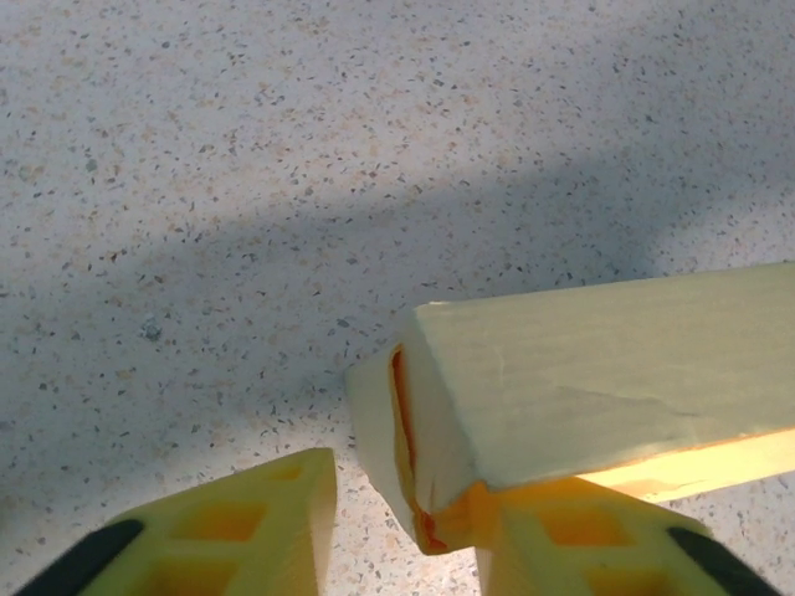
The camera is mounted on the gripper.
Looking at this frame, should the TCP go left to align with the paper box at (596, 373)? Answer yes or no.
no
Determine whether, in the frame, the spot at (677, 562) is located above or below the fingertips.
below
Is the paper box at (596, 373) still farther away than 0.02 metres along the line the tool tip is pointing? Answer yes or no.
no
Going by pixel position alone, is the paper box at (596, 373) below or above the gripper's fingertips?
above
